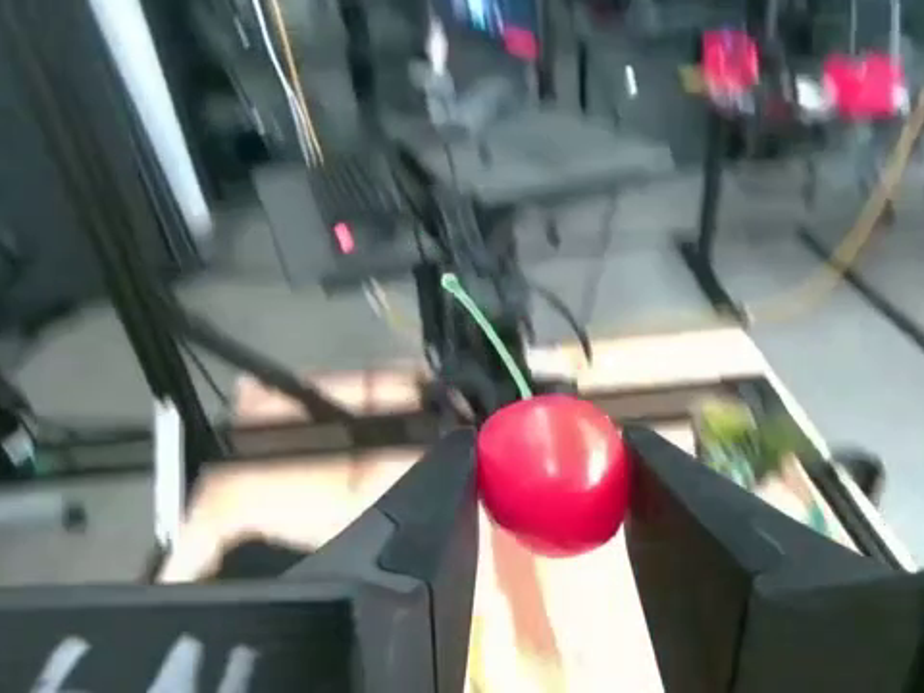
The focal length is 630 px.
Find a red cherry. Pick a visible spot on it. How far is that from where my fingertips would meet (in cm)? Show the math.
Where the fingertips would meet: pixel (556, 456), depth ≈ 10.9 cm
Red cherry: pixel (551, 451), depth ≈ 9.3 cm
Ahead = object depth - fingertip depth = 9.3 - 10.9 = -1.6 cm
Right of the fingertips ≈ -0.2 cm
Down from the fingertips ≈ -0.4 cm
Distance = √(ahead² + right² + down²) = √((-1.6)² + (-0.2)² + (-0.4)²) = 1.7 cm
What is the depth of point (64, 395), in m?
2.519
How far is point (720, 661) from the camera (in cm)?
6.7
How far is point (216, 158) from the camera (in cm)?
386.4
